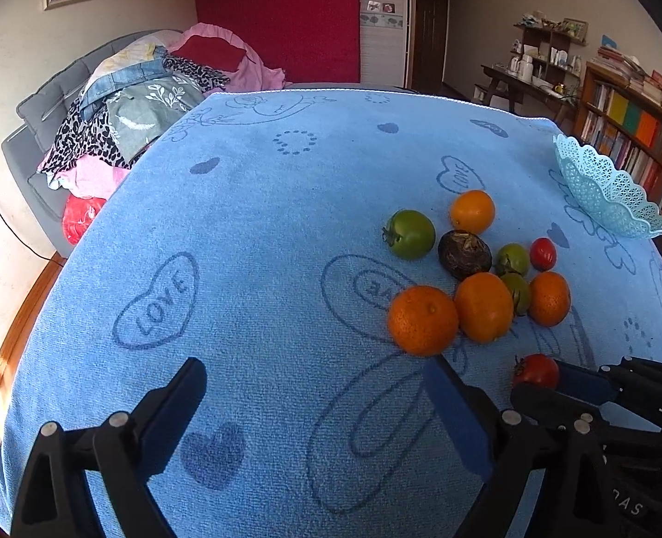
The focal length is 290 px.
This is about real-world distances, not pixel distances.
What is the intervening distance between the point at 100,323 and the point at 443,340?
8.66 inches

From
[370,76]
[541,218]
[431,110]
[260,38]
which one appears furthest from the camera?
[370,76]

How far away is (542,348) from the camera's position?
15.2 cm

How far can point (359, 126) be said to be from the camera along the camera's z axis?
34.2cm

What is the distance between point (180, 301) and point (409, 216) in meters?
0.16

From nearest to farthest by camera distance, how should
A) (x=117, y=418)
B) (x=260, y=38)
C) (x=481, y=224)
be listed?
(x=117, y=418) < (x=481, y=224) < (x=260, y=38)

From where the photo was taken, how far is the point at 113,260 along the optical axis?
0.18 meters

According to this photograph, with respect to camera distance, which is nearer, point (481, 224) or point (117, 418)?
point (117, 418)

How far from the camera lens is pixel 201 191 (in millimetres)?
241

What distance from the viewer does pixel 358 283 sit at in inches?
7.11

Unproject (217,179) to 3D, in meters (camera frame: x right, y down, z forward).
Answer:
(-0.109, -0.088, 0.252)

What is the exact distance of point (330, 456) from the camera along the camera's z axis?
11.3cm

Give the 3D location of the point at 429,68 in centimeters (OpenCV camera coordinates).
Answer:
(185.3, -367.6, 403.1)

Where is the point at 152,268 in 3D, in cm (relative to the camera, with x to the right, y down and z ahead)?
(-13.1, -0.1, 18.1)

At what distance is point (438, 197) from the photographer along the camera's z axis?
0.810 ft

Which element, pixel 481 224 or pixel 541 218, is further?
pixel 541 218

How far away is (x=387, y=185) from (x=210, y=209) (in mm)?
159

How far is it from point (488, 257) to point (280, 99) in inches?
16.18

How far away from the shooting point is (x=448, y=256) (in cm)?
18.4

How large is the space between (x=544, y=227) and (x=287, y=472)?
11.96 inches

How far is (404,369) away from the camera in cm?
14.6

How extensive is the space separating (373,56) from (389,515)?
358.3 centimetres

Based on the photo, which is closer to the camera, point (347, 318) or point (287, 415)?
point (287, 415)
